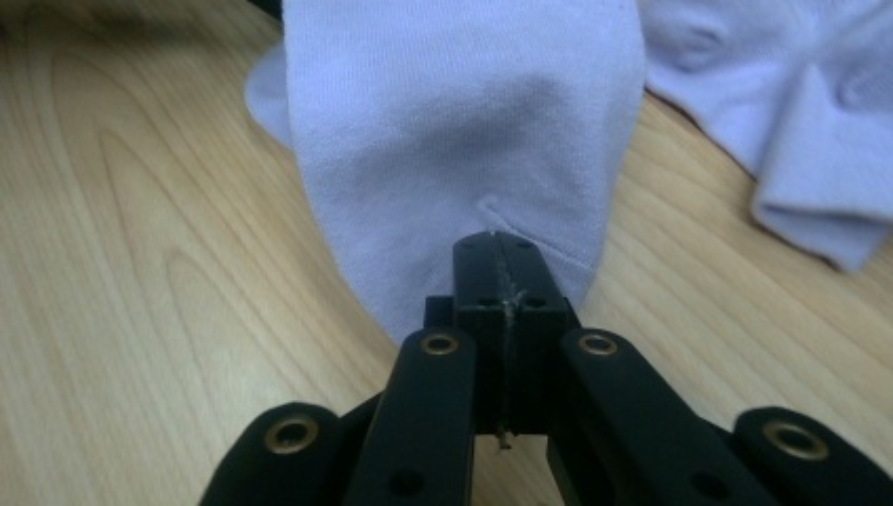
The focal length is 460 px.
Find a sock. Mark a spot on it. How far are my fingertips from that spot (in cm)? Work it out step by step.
Where the fingertips would meet: at (482, 279), depth ≈ 11.2 cm
Sock: at (464, 100), depth ≈ 8.4 cm
Forward = object depth - fingertip depth = 8.4 - 11.2 = -2.8 cm
Right of the fingertips ≈ -0.5 cm
Down from the fingertips ≈ -3.4 cm
Total distance = √(forward² + right² + down²) = √((-2.8)² + (-0.5)² + (-3.4)²) = 4.4 cm
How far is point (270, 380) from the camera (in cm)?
10.6
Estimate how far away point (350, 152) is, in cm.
8.4
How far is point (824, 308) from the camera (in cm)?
11.2
